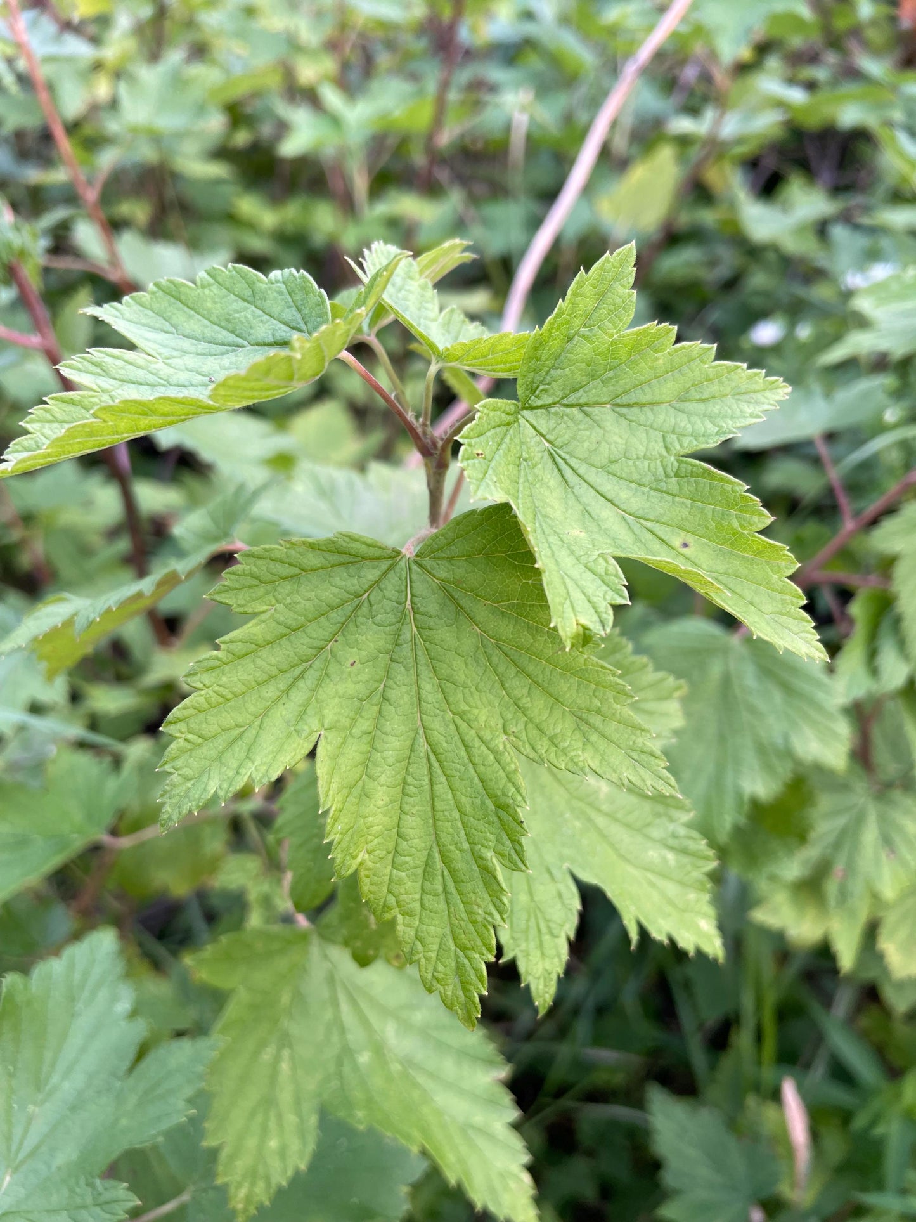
For the maple-like leaf shape at (406, 719), is its width over 20 centimetres? (Y/N) N.
For this image, determine the depth of the brown stem at (395, 407). About 16.6 centimetres.
Planning a pinch grasp on the brown stem at (395, 407): how wide is it? About 0.2 centimetres.
